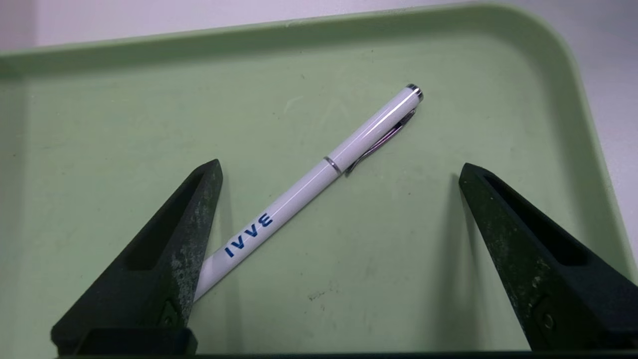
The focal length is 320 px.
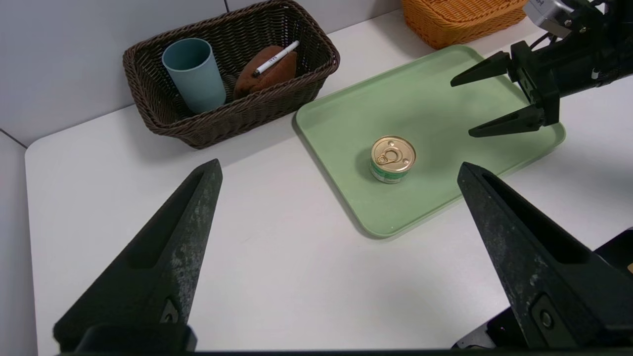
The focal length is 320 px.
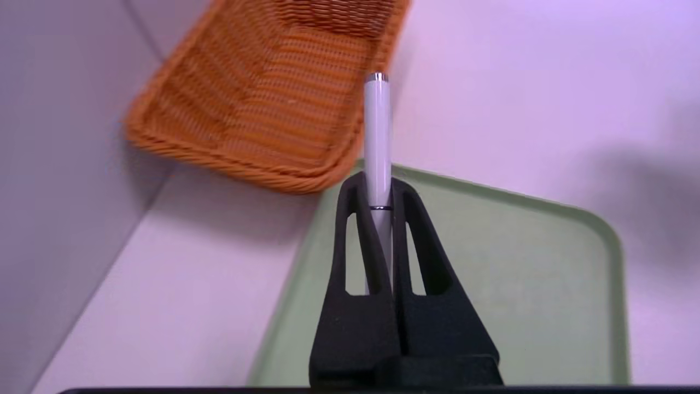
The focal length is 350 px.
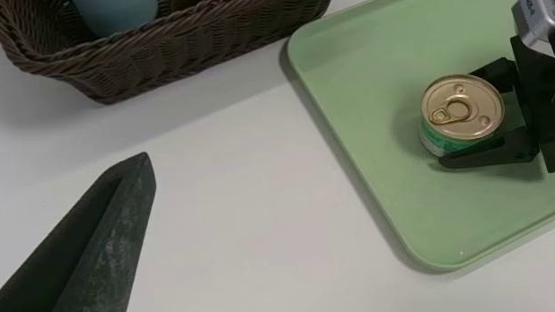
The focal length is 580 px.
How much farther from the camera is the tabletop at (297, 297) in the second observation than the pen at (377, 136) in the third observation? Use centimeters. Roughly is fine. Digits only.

31

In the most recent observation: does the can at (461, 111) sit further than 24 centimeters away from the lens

Yep

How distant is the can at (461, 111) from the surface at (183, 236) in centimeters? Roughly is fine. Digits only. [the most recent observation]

24

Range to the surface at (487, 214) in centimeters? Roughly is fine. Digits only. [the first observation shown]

10

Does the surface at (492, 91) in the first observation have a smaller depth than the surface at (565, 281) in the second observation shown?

Nope

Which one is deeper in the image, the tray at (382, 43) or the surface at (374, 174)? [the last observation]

tray at (382, 43)

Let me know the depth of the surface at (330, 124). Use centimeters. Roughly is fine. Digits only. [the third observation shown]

38

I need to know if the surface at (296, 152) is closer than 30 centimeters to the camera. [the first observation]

Yep

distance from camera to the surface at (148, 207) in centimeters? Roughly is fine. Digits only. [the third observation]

35

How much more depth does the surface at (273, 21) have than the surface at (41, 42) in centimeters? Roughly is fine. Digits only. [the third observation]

21

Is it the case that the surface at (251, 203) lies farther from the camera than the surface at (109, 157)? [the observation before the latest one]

Yep

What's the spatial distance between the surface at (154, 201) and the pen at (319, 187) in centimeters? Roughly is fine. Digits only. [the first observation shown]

7

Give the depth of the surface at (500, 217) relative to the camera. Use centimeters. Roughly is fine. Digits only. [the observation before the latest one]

33

